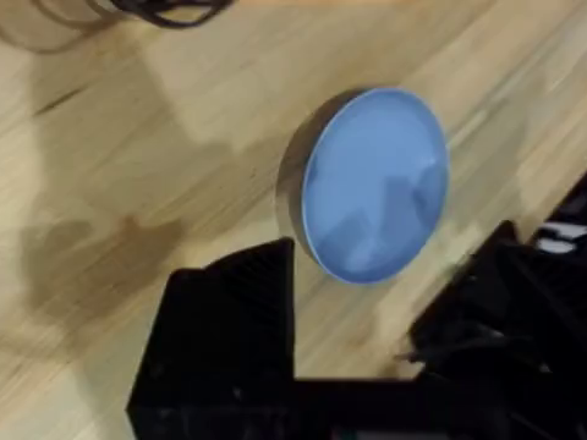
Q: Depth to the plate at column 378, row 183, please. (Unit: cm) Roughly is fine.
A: 43 cm.
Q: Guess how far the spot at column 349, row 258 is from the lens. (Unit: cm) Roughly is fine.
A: 42 cm.
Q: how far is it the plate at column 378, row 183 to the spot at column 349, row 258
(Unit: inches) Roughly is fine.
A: 3 in.
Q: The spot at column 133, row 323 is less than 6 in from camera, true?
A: No.
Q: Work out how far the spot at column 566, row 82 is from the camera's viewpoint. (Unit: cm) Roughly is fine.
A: 59 cm.
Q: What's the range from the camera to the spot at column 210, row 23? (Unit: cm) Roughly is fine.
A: 31 cm.
